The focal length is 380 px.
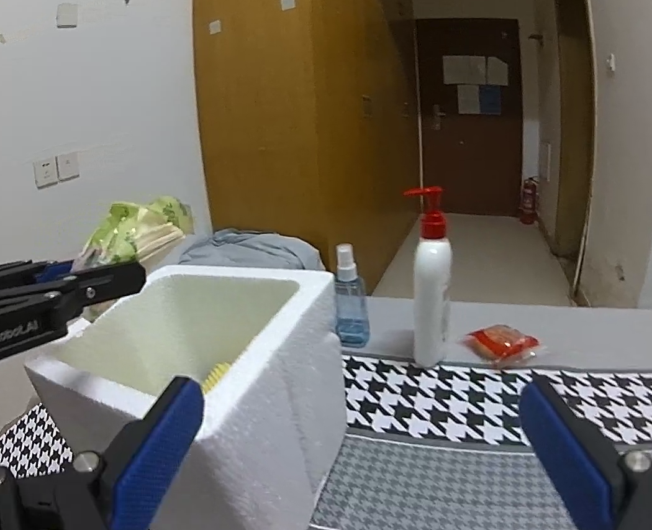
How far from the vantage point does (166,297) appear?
0.321 meters

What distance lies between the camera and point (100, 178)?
1.147 m

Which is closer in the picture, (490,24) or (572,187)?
(572,187)

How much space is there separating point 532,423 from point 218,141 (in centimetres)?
171.4

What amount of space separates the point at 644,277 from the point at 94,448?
5.053ft

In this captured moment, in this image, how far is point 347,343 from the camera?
48.3 centimetres

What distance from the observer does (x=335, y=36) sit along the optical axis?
1484mm

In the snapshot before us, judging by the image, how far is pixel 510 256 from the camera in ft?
8.678

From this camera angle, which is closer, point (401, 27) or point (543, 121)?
point (401, 27)

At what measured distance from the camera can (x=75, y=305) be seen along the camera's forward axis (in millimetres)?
151

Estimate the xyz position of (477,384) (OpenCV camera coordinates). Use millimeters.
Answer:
(163, 130, 376)

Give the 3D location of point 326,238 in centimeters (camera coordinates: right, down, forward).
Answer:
(0.4, -11.2, 159.6)

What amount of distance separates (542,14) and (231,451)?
365.5 cm

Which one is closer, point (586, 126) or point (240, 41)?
point (240, 41)

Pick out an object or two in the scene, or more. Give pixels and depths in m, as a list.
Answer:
- foam box (248, 444): 0.166 m
- white pump bottle (433, 296): 0.385 m
- red packet (502, 343): 0.401 m
- blue spray bottle (351, 304): 0.465 m

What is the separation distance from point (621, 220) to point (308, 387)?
1.649 meters

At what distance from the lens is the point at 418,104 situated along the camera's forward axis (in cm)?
353.5

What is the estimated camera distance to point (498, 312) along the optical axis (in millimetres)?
508
